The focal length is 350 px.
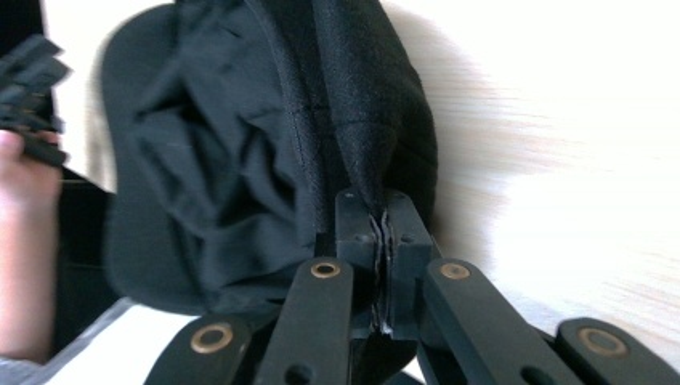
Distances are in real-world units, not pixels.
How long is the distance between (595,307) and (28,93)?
0.495 metres

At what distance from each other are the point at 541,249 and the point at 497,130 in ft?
0.170

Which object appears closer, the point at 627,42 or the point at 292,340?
the point at 292,340

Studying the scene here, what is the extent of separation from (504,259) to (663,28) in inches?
3.78

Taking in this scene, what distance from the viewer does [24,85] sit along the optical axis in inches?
13.85

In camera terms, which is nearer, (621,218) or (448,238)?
(621,218)

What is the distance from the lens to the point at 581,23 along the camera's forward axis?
122mm

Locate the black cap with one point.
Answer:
[265, 151]

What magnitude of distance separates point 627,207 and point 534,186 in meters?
0.030

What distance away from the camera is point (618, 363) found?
0.050 meters

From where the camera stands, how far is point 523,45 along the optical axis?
0.134 m

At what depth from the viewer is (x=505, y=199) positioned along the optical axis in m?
0.147

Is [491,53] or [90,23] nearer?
[491,53]

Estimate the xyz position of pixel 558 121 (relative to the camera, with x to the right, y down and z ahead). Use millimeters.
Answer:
(83, -27, 131)

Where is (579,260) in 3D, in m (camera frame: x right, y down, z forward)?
(0.093, 0.026, 0.134)

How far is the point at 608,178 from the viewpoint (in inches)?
4.89

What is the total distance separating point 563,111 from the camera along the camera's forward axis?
0.129 meters

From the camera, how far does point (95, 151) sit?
464 millimetres
